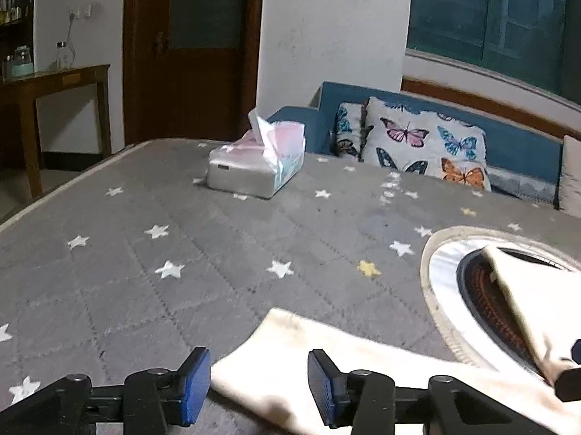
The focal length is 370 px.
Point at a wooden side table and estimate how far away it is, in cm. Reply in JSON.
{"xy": [26, 94], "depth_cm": 142.2}
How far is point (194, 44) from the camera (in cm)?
196.9
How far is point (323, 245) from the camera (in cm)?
34.1
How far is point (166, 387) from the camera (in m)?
0.099
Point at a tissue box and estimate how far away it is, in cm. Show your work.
Position in the image: (255, 165)
Edge pixels: (248, 196), (264, 119)
Apparent span = sqrt((264 - 248)**2 + (196 - 119)**2) = 79 px
Physical span ~ 9.3 cm
Depth = focal length * physical span / apparent span = 370 * 9.3 / 79 = 43.6 cm
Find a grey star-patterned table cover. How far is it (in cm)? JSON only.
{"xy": [157, 275], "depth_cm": 28.5}
